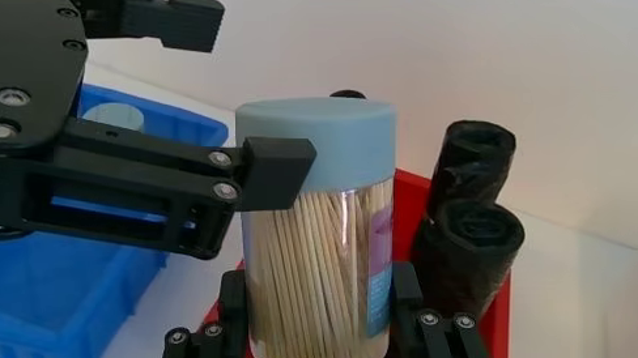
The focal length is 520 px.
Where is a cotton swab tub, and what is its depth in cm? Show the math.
Position in the image: (315, 244)
Endpoints: (244, 245), (391, 235)
Apparent size = √((391 − 244)² + (245 − 235)²) = 147 px
Actual size ≈ 3.7 cm
Distance from the camera = focal length × actual size ÷ apparent size = 520 × 3.7 ÷ 147 = 13.1 cm
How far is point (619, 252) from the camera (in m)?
0.486
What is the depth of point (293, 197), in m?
0.112
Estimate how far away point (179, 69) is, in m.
0.593
